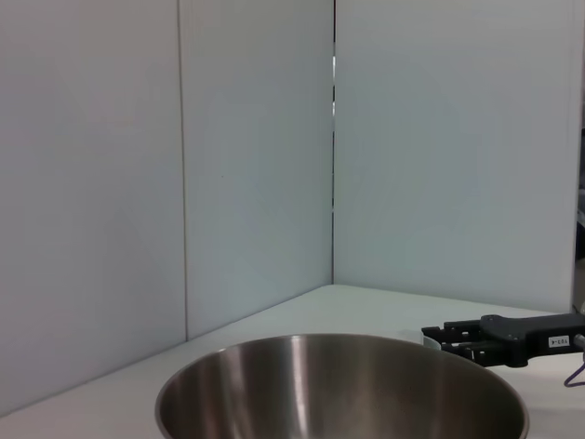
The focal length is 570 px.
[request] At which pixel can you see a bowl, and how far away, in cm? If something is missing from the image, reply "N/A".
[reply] <341, 392>, 44.0cm
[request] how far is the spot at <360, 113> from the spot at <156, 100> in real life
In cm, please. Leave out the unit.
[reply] 44.7
